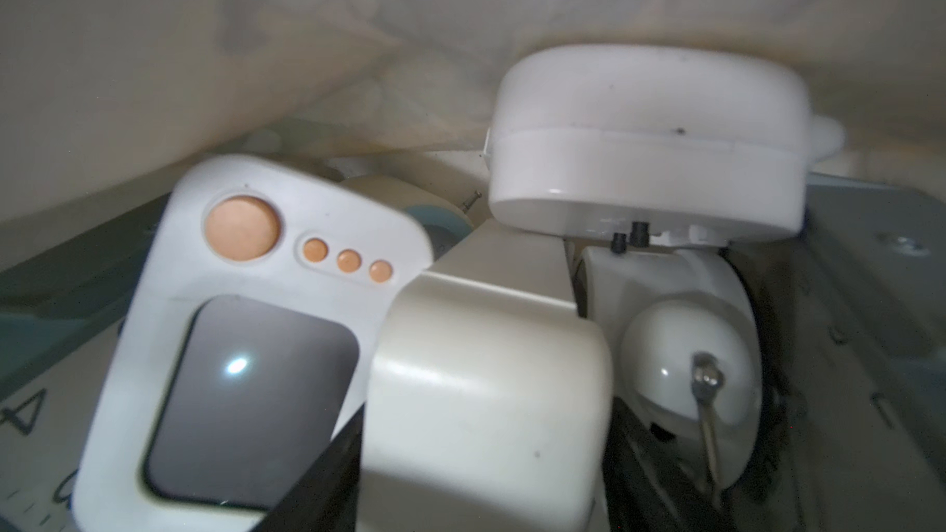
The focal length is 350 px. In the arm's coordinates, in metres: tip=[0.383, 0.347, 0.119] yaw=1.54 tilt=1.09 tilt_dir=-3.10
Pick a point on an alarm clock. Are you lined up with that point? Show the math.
Alarm clock: pixel (242, 345)
Spot straight below the gripper: (495, 422)
Error right in the image ≈ -0.059 m
Error up in the image ≈ 0.013 m
Image right, in the arm's axes = (cos(yaw), sin(yaw)) = (cos(1.54), sin(1.54)) = (0.031, 1.000)
Image up, in the arm's axes = (-sin(yaw), cos(yaw)) = (-1.000, 0.031)
Move = error right × image right + error up × image up = -0.059 × (0.031, 1.000) + 0.013 × (-1.000, 0.031) = (-0.015, -0.059) m
Target = tip + move = (0.383, 0.347) + (-0.015, -0.059) = (0.368, 0.288) m
Length of the move = √((-0.015)² + (-0.059)²) = 0.061 m
Lined up (within 0.02 m)? 0.061 ≥ 0.02, so no
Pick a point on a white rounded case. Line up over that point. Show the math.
White rounded case: pixel (647, 150)
Spot straight below the gripper: (495, 422)
Error right in the image ≈ 0.040 m
Error up in the image ≈ 0.040 m
Image right, in the arm's axes = (cos(yaw), sin(yaw)) = (cos(1.54), sin(1.54)) = (0.031, 1.000)
Image up, in the arm's axes = (-sin(yaw), cos(yaw)) = (-1.000, 0.031)
Move = error right × image right + error up × image up = 0.040 × (0.031, 1.000) + 0.040 × (-1.000, 0.031) = (-0.039, 0.041) m
Target = tip + move = (0.383, 0.347) + (-0.039, 0.041) = (0.344, 0.388) m
Length of the move = √((-0.039)² + 0.041²) = 0.057 m
Lined up already (within 0.02 m)? 0.057 ≥ 0.02, so no
